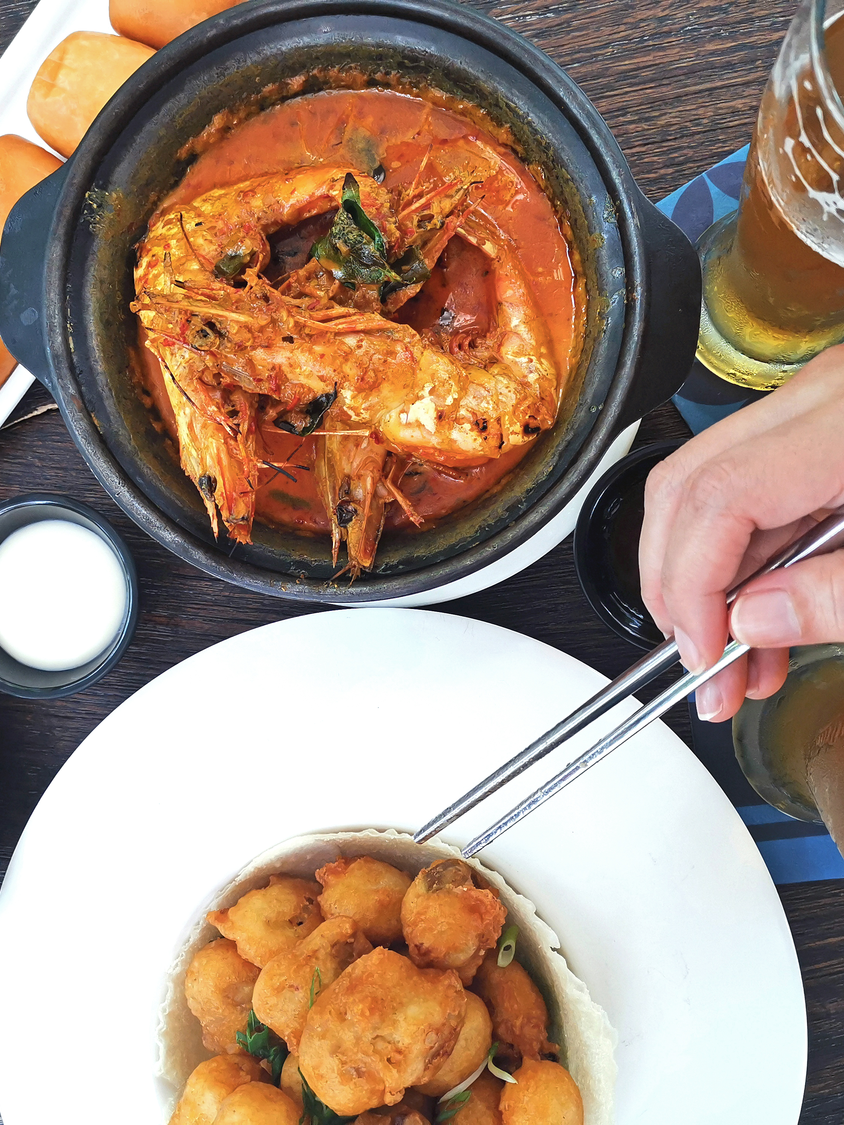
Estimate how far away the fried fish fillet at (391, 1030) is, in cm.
35.9
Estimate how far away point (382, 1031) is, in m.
0.341
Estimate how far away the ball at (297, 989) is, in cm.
37.2
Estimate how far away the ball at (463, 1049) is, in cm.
37.4
